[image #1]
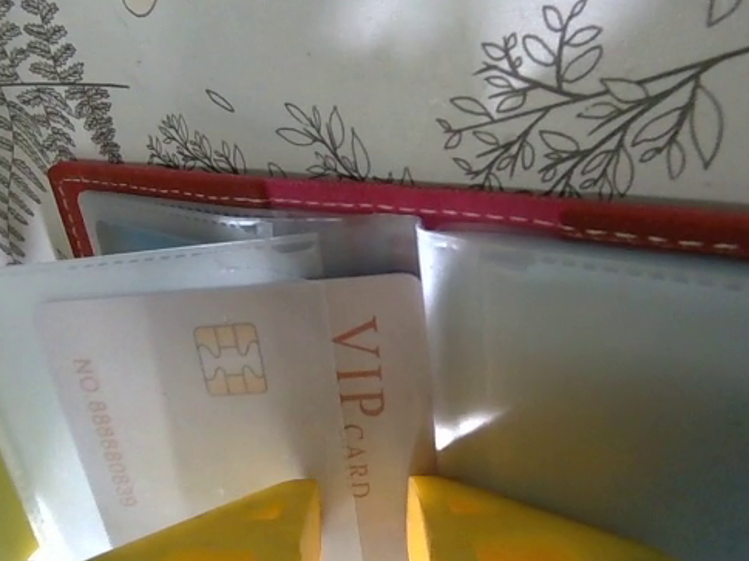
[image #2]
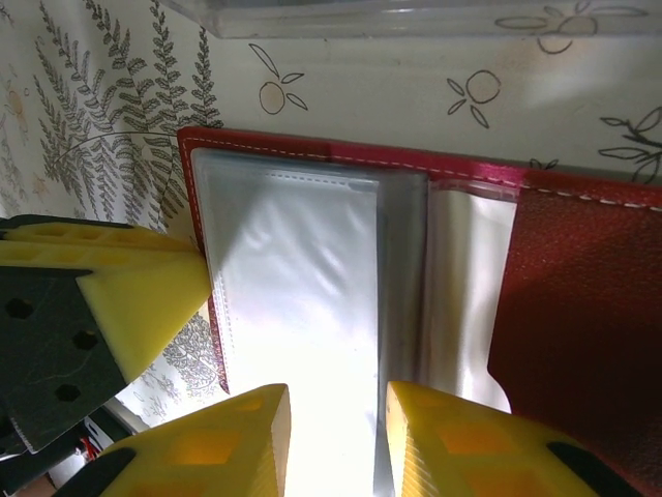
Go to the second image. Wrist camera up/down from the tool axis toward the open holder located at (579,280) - up
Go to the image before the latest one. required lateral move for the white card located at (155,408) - left
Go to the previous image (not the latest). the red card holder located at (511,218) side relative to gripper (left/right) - right
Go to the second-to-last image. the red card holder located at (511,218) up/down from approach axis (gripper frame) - up 0.05 m
